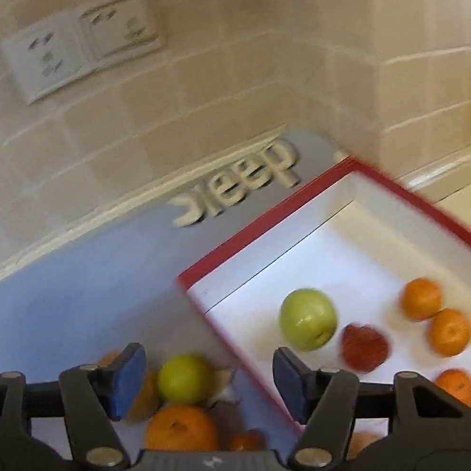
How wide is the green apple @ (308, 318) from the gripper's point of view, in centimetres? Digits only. 4.9
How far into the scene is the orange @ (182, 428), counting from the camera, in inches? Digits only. 9.7
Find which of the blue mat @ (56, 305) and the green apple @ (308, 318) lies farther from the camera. blue mat
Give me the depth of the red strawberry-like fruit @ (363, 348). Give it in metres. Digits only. 0.258
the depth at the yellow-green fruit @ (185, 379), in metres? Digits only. 0.285
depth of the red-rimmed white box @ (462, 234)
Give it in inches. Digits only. 10.2
